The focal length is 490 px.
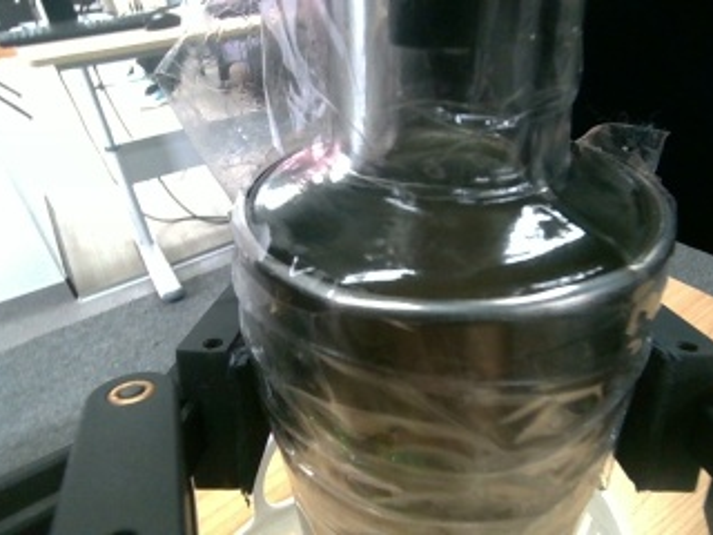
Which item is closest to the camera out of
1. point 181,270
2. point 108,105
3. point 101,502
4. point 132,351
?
point 101,502

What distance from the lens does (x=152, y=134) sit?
163.4cm

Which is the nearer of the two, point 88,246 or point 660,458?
point 660,458

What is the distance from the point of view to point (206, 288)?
1.576m

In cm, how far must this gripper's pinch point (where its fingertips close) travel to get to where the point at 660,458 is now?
5.6

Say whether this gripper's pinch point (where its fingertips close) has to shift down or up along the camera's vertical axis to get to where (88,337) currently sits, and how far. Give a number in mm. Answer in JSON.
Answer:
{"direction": "down", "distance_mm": 193}

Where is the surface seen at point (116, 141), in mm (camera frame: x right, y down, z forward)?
(-761, -402, 1583)

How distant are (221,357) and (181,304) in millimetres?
1540

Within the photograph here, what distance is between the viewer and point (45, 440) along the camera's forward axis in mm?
1158

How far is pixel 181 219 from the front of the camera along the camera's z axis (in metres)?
1.959

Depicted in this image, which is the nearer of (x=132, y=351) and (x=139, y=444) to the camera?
(x=139, y=444)

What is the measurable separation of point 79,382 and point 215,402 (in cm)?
143.0

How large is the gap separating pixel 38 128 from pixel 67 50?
2343mm

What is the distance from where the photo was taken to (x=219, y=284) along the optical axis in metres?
1.593

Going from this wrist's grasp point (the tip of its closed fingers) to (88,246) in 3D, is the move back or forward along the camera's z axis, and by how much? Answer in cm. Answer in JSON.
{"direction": "forward", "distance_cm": 170.7}

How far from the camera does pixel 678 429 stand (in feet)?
0.231

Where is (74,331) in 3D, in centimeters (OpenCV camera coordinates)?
(-81.8, 18.5, 145.2)

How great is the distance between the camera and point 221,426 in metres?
0.076

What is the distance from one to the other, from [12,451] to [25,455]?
0.037m

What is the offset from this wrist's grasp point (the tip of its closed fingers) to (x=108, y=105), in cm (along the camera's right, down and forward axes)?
(-77.0, -49.9, 139.9)

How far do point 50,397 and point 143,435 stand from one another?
1.437 meters

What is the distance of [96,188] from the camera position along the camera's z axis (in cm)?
225.5

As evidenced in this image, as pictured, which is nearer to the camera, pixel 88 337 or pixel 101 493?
pixel 101 493

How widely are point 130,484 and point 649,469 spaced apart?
0.074 metres

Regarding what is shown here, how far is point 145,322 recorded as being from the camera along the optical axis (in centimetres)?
146.2

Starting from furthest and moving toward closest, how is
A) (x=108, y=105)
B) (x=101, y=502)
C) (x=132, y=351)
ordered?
(x=108, y=105) → (x=132, y=351) → (x=101, y=502)

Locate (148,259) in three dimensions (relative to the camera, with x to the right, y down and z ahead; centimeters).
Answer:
(-68.9, -2.6, 164.8)
